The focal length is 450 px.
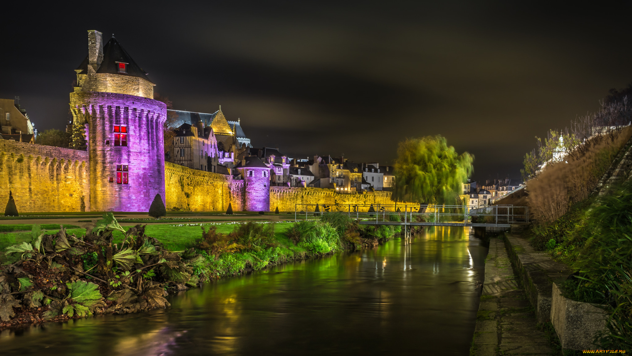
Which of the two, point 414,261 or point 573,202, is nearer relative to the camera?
point 573,202

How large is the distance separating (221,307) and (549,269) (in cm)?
773

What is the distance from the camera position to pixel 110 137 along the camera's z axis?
1316 inches

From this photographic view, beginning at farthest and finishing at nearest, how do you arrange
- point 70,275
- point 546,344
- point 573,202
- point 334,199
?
point 334,199 > point 573,202 > point 70,275 > point 546,344

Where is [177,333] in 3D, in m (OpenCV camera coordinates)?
(-2.93, 3.27, 9.59)

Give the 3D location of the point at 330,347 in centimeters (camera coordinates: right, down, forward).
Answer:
(29, 326, 878)

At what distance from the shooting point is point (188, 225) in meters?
20.7

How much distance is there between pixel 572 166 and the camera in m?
16.7

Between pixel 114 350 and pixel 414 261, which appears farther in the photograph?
pixel 414 261

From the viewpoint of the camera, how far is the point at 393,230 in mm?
37344

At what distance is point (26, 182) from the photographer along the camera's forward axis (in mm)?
28859

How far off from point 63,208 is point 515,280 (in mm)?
30156

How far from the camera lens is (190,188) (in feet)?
156

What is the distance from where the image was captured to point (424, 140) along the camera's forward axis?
38.6 m

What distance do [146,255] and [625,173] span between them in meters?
13.0

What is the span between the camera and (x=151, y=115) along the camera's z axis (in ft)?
115

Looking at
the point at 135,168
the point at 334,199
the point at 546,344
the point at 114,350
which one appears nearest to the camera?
the point at 546,344

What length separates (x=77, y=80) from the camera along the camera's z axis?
38906mm

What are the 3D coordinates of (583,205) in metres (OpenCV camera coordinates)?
(7.40, 0.75, 12.59)

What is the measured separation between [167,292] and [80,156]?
80.0ft

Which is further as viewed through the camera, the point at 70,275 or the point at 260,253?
the point at 260,253

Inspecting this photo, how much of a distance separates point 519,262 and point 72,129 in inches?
1664

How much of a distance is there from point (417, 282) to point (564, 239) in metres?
5.68
